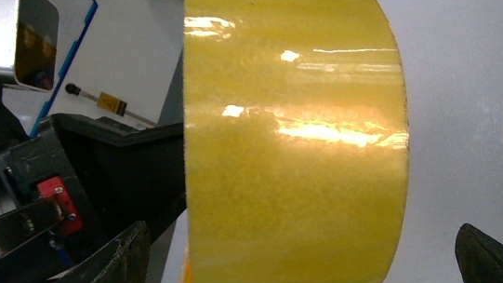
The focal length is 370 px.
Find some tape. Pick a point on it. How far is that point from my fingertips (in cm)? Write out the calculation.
Where the fingertips would meet: at (301, 233), depth ≈ 10.0 cm
Tape: at (296, 103), depth ≈ 7.8 cm
Ahead = object depth - fingertip depth = 7.8 - 10.0 = -2.2 cm
Right of the fingertips ≈ -0.3 cm
Down from the fingertips ≈ -3.2 cm
Total distance = √(ahead² + right² + down²) = √((-2.2)² + (-0.3)² + (-3.2)²) = 3.9 cm
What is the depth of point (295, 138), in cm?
7.7
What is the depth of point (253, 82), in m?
0.078
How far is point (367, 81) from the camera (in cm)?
8.1
